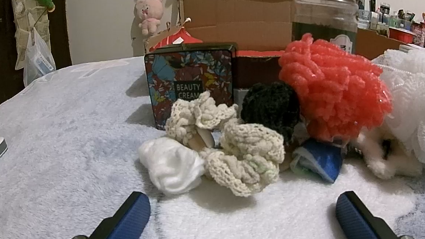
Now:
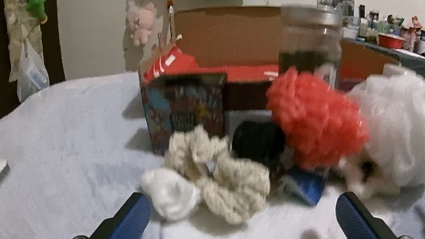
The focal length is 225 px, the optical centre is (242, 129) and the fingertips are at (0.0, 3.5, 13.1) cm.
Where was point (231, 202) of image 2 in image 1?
[238, 172]
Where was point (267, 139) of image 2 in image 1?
[281, 102]
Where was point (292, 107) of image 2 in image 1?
[308, 71]
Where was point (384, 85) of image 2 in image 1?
[403, 57]
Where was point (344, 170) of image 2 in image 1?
[363, 146]
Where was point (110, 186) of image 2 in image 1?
[106, 159]
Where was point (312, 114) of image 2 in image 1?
[330, 77]
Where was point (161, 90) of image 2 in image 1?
[166, 56]
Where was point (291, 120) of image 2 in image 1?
[307, 84]
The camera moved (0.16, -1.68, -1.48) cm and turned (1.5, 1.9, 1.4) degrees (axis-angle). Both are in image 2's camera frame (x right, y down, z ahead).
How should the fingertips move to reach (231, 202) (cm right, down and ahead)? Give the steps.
In image 1: (238, 172)
Lens distortion: too large to triangulate
Estimated depth ≈ 11.6 cm
Right of the camera = (x − centre x) × depth ÷ focal length = (231 − 242) × 11.6 ÷ 225 = -0.6 cm
Down from the camera = (y − centre y) × depth ÷ focal length = (202 − 129) × 11.6 ÷ 225 = 3.8 cm
Offset = (right, down, depth) − fingertips = (-0.6, 3.8, 11.6) − (0.0, 3.5, 13.1) = (-0.6, 0.3, -1.5) cm
Is that point where the fingertips would close? yes
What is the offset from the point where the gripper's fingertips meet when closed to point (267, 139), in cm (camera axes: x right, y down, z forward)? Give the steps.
In image 1: (281, 102)
Lens distortion: small
Without the rotation = (281, 102) rotated by (-1.5, -1.9, -1.4) degrees = (273, 107)
Parallax in y = 107 − 139 = -32 px
Pixels from centre = 107 − 129 = -22 px
Depth = (focal length × move down − pixels from centre × move ahead) ÷ parallax = (225 × (-1.68) − (-22) × (-1.48)) ÷ (-32) = (-378 − 32.56) ÷ (-32) = -410.56 ÷ (-32) = 12.8 cm
Right of the camera = (x − centre x) × depth ÷ focal length = (267 − 242) × 12.8 ÷ 225 = 1.4 cm
Down from the camera = (y − centre y) × depth ÷ focal length = (139 − 129) × 12.8 ÷ 225 = 0.6 cm
Offset = (right, down, depth) − fingertips = (1.4, 0.6, 12.8) − (0.0, 3.5, 13.1) = (1.4, -2.9, -0.3) cm
Is that point where the fingertips would close? no
